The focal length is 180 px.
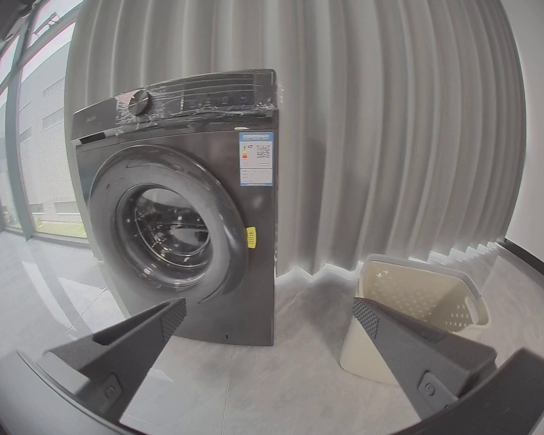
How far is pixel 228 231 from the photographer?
0.417m

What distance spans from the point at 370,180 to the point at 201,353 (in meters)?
1.021

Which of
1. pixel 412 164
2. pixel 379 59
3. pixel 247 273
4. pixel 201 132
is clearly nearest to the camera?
pixel 201 132

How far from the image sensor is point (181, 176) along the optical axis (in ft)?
1.212

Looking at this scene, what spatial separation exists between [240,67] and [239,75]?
49.7cm

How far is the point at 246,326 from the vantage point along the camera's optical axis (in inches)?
21.58

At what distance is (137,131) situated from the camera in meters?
0.326

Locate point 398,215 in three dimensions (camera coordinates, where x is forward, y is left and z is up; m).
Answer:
(0.858, -0.667, 0.005)

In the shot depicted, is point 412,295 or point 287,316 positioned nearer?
point 412,295

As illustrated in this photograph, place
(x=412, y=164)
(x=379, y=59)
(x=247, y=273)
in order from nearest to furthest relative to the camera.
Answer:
(x=247, y=273)
(x=379, y=59)
(x=412, y=164)

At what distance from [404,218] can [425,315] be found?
54.9cm

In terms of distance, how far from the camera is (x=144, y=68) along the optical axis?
56.3 centimetres

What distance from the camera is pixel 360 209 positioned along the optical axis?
0.863 metres

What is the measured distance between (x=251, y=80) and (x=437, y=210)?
120.4 centimetres

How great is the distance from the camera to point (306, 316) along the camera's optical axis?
0.740 m

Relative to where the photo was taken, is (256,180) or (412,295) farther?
(412,295)

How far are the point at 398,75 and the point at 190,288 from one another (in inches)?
47.71

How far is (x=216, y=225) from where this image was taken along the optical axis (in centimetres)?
41.0

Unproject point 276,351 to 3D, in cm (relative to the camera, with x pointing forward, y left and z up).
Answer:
(59.0, -1.9, -49.5)

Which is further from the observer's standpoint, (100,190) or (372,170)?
(372,170)

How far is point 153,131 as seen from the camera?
32.7cm

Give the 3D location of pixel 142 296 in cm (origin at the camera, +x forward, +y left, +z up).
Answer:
(52.5, 44.4, -27.7)

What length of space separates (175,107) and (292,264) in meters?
0.906
